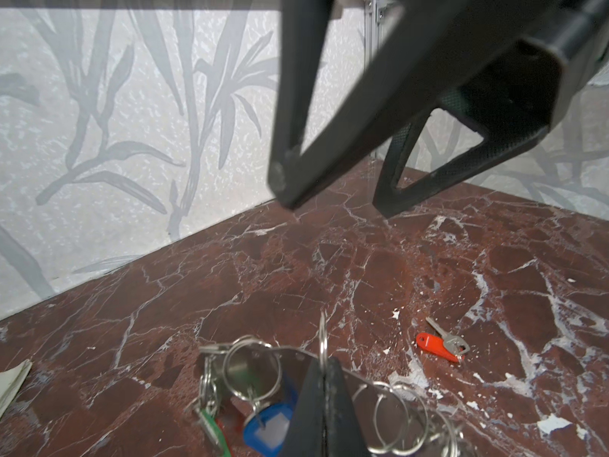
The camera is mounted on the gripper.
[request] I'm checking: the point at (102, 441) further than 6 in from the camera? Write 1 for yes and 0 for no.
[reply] 1
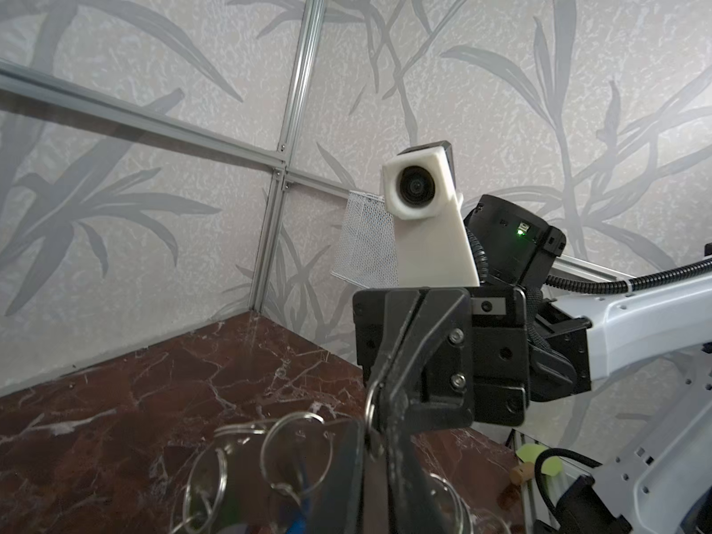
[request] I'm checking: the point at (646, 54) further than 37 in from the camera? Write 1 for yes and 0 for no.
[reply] 0
